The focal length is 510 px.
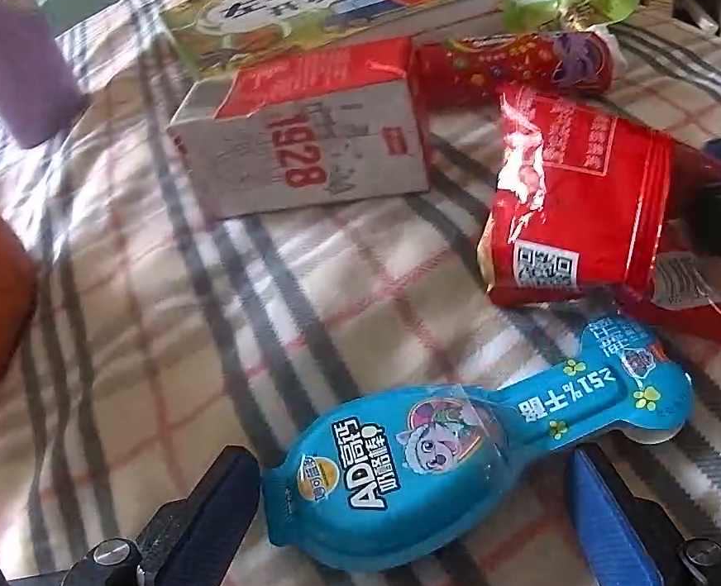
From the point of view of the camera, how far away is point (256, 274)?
6.57 inches

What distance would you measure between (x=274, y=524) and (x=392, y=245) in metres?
0.093

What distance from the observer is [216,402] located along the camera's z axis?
5.48 inches

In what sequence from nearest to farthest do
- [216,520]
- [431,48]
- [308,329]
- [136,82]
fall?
[216,520] < [308,329] < [431,48] < [136,82]

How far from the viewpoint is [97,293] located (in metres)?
0.177

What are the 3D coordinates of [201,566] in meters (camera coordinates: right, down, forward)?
(-0.030, 0.050, 0.081)

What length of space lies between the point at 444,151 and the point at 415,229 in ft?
0.140

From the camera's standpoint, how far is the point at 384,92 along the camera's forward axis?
14.6 centimetres

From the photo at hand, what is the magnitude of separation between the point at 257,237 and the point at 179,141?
45mm

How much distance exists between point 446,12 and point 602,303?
0.560 feet

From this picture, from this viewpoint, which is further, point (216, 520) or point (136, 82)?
point (136, 82)

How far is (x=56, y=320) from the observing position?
17.4cm

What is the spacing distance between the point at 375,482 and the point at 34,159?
0.302 metres

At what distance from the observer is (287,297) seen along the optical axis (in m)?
0.159

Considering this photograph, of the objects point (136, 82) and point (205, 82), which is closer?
point (205, 82)

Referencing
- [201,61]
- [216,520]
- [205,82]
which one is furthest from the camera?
[201,61]

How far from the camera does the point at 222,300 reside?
163mm

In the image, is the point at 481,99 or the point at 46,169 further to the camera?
the point at 46,169

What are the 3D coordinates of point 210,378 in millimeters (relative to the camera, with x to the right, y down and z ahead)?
(-44, 25, 145)

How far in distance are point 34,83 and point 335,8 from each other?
0.676ft

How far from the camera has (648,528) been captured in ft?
0.234

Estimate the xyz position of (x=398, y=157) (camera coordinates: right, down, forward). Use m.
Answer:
(0.012, -0.045, 0.164)

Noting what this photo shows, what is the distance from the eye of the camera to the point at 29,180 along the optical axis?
0.255 metres
